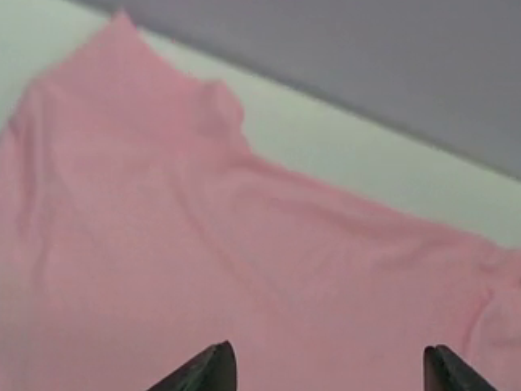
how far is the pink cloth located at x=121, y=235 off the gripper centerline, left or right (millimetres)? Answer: 169 millimetres to the left
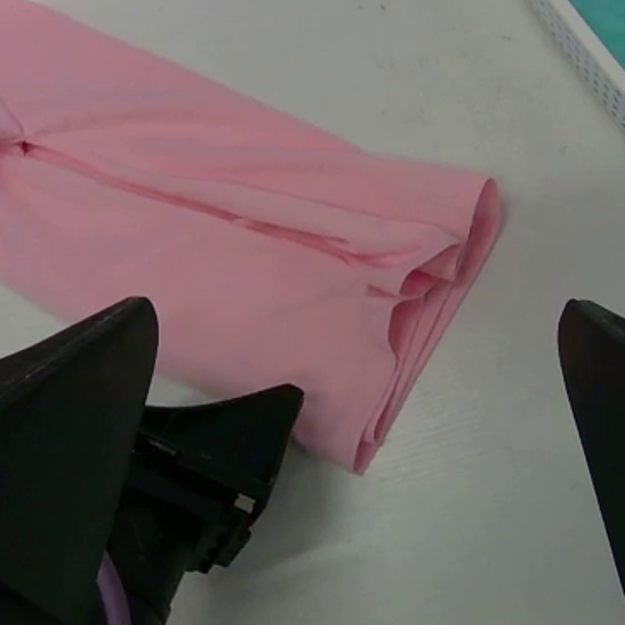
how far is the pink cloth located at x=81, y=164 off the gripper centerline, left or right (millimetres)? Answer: 218 millimetres to the left
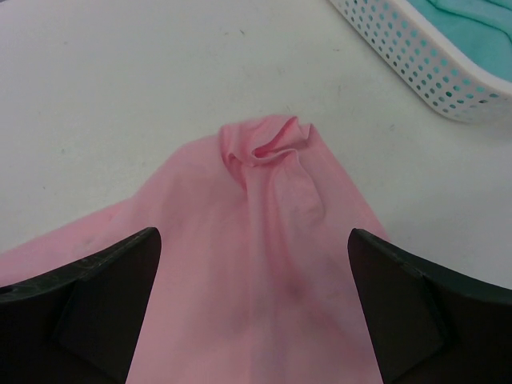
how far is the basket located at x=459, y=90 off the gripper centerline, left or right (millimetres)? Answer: 172 millimetres to the right
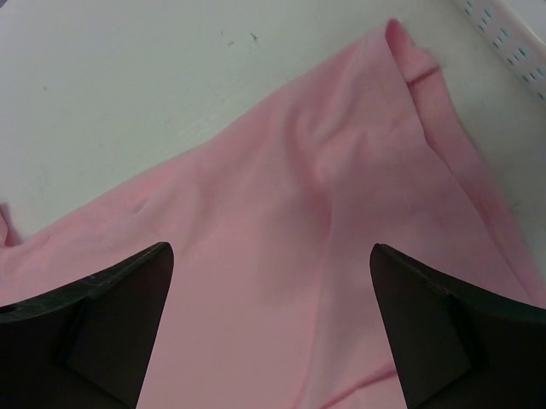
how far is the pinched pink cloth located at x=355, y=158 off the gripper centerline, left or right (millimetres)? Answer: 55 millimetres to the right
